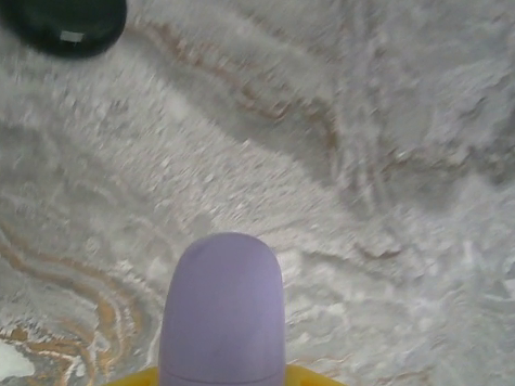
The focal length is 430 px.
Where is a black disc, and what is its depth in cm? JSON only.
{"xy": [60, 9], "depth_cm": 15.3}
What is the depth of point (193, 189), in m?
0.194
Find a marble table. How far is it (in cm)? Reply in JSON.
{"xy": [385, 187], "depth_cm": 26.3}
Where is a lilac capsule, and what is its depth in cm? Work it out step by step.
Pixel: (222, 317)
Opposite edges: (158, 361), (284, 361)
Apparent size = 284 - 158 = 126 px
Real size ≈ 2.1 cm
Depth = focal length · real size / apparent size = 430 · 2.1 / 126 = 7.2 cm
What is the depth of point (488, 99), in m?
0.344
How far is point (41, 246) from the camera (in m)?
0.158
